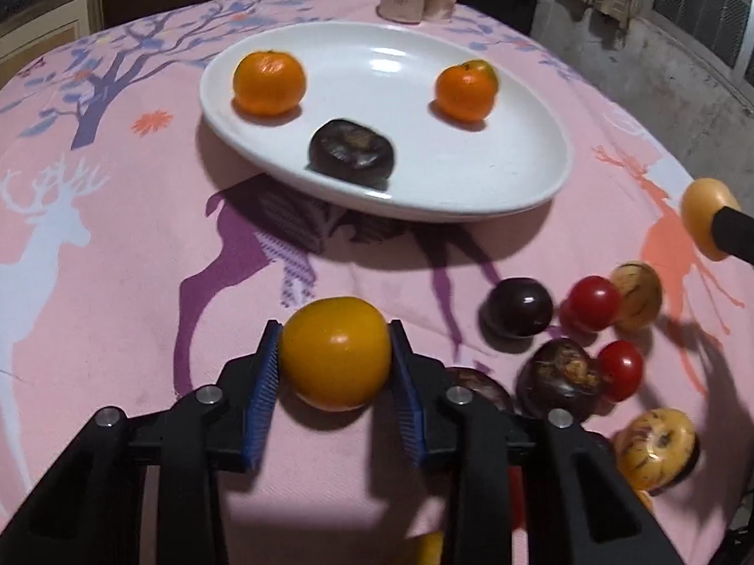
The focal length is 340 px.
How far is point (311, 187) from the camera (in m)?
0.141
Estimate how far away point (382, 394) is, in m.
0.121
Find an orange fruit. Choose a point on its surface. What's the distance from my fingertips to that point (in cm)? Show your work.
Where the fingertips would meet: pixel (331, 335), depth ≈ 13.1 cm
Orange fruit: pixel (335, 352), depth ≈ 9.8 cm
Forward = object depth − fingertip depth = 9.8 − 13.1 = -3.3 cm
Right of the fingertips ≈ 0.1 cm
Down from the fingertips ≈ -0.4 cm
Straight-line distance = √(forward² + right² + down²) = √((-3.3)² + 0.1² + (-0.4)²) = 3.3 cm
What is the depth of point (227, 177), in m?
0.184
